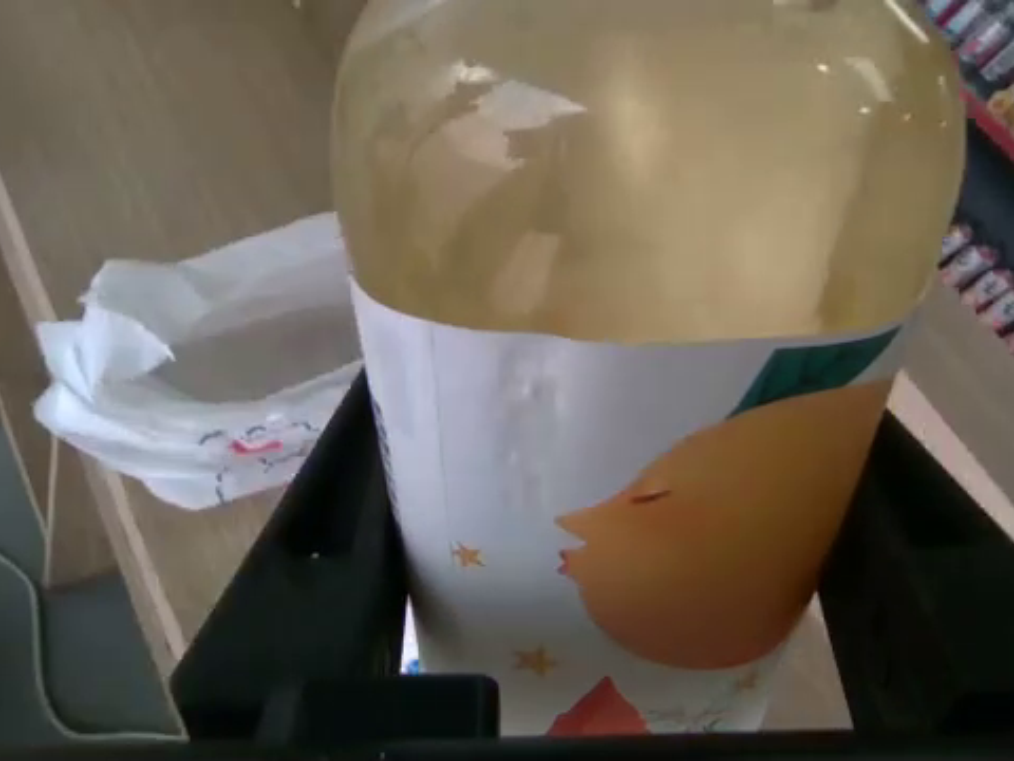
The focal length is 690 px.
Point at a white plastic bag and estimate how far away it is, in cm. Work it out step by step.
Position in the image: (167, 413)
Edges: (175, 264), (227, 500)
Size in pixels = √((227 − 175)² + (500 − 264)²) = 242 px
True size ≈ 13.6 cm
Distance = focal length × true size ÷ size in pixels = 690 × 13.6 ÷ 242 = 38.8 cm
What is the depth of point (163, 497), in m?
0.38
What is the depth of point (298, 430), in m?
0.41
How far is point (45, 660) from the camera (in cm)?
80.2
